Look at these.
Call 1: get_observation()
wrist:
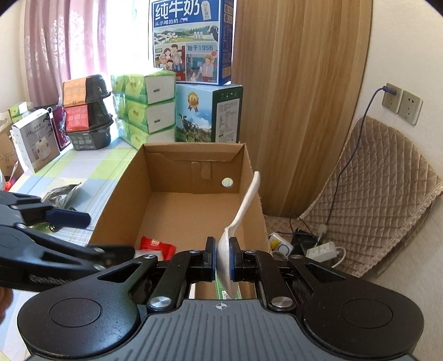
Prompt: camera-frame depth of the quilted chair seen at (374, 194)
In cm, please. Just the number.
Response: 50.6

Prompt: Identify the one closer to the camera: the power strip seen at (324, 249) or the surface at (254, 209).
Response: surface at (254, 209)

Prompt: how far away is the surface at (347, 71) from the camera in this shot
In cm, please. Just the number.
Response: 56.0

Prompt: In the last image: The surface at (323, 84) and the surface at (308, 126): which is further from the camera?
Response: surface at (308, 126)

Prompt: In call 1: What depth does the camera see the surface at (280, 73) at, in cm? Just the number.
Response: 58.9

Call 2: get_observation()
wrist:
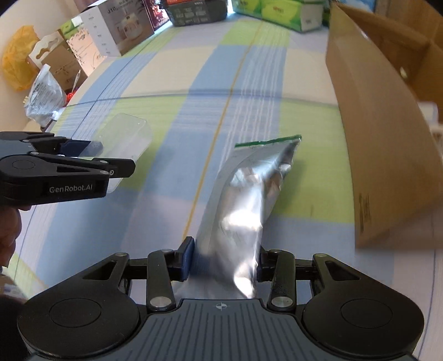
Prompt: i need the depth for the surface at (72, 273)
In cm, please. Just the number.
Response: 19.7

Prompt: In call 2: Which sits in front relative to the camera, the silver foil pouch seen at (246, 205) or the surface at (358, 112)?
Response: silver foil pouch seen at (246, 205)

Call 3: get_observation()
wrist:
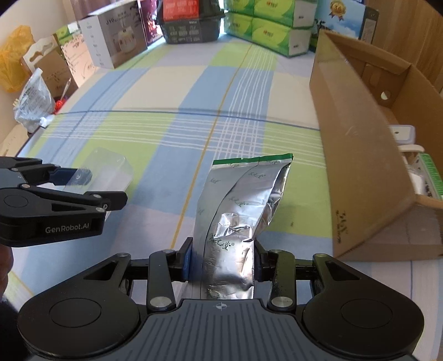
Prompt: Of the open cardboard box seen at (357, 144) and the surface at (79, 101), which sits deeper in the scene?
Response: surface at (79, 101)

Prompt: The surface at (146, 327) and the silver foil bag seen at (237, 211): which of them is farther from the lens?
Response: silver foil bag seen at (237, 211)

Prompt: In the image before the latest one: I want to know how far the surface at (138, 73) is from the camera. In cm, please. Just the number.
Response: 36.4

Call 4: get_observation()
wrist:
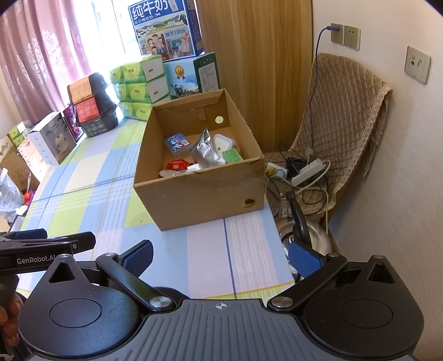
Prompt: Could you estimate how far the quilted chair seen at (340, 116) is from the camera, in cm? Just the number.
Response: 63.9

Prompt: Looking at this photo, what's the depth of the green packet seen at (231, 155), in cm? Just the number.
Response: 44.4

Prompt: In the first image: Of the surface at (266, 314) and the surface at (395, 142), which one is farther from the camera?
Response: surface at (395, 142)

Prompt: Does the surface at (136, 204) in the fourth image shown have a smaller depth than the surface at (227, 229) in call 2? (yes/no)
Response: no

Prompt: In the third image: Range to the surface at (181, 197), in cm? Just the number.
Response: 23.8

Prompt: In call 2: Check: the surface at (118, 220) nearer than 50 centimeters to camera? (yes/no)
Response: yes

